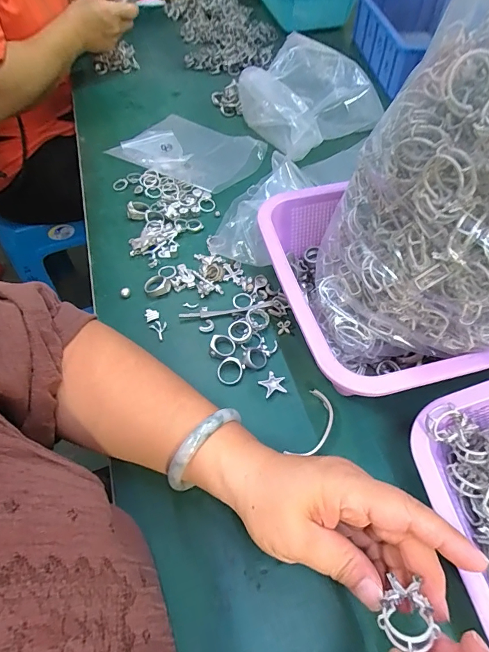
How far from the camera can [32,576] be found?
161 mm

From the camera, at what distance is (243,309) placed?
0.39m

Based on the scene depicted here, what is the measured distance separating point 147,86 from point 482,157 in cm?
64.0

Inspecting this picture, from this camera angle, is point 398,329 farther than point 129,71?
No

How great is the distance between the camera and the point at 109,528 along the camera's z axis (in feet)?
0.72

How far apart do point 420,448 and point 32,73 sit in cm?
72.1

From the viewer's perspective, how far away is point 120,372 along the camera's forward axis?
28.0cm

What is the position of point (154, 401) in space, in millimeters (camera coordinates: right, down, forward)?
(-63, 53, 264)

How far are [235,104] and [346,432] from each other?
1.816ft

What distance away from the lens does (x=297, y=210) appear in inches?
15.05

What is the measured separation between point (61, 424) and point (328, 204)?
31.5cm

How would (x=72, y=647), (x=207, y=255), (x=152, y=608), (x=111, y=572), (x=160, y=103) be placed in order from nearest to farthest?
1. (x=72, y=647)
2. (x=111, y=572)
3. (x=152, y=608)
4. (x=207, y=255)
5. (x=160, y=103)

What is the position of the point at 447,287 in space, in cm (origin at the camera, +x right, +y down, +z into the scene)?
(13.6, -2.6, 25.3)

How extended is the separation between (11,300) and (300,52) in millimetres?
527

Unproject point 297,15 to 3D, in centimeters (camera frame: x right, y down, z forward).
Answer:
(11.1, -65.4, 79.4)

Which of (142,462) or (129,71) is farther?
(129,71)

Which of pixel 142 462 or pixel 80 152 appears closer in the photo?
pixel 142 462

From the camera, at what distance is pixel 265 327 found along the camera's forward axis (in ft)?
1.25

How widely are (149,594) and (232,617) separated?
65mm

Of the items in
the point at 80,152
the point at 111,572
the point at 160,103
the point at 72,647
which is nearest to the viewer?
the point at 72,647

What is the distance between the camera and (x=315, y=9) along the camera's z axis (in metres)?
0.79

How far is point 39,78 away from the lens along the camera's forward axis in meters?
0.59

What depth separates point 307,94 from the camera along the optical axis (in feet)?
1.84
